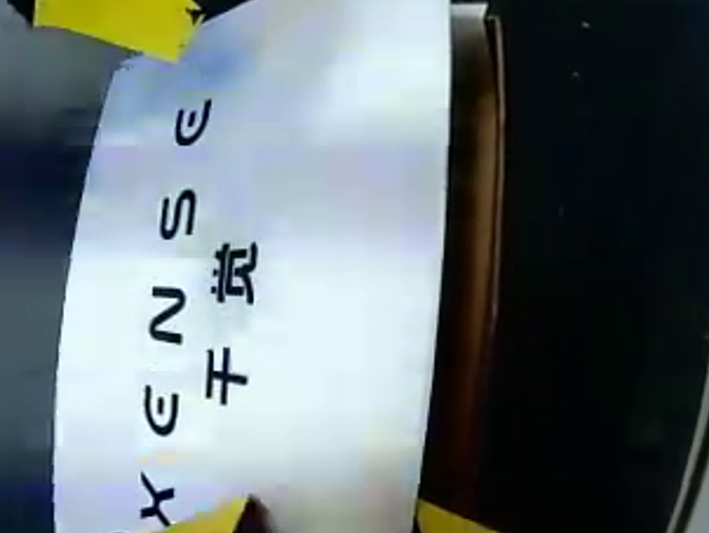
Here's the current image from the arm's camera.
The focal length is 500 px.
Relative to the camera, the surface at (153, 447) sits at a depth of 11.8 cm.
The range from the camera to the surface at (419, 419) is 8.7 cm.
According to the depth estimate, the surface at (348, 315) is 9.7 cm from the camera.
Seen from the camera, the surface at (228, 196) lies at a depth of 12.0 cm.
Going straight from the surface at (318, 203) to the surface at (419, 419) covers 4.9 cm.
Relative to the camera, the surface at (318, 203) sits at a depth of 10.5 cm.
